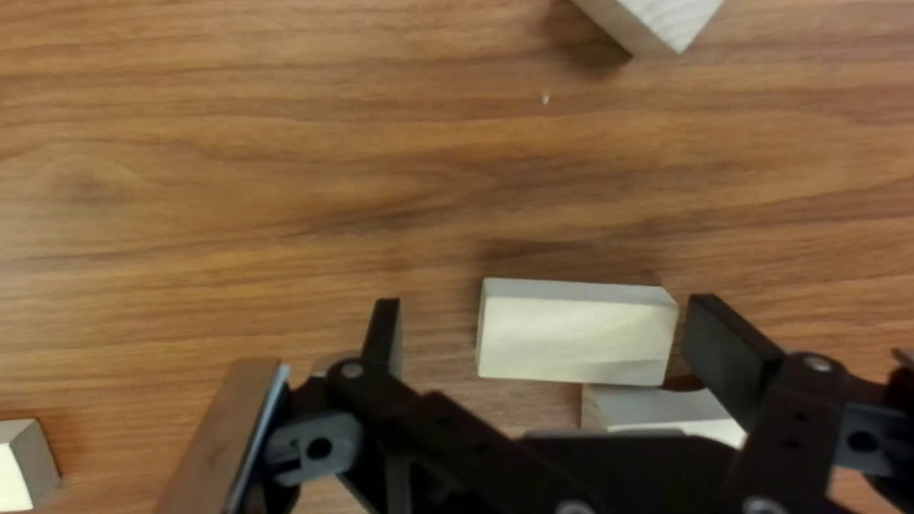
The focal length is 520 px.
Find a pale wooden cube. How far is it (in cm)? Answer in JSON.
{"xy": [582, 333], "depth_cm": 16.4}
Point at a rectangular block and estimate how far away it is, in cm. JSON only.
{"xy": [655, 27], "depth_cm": 12.3}
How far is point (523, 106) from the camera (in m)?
0.161
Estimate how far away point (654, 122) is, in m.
0.163
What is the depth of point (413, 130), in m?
0.163
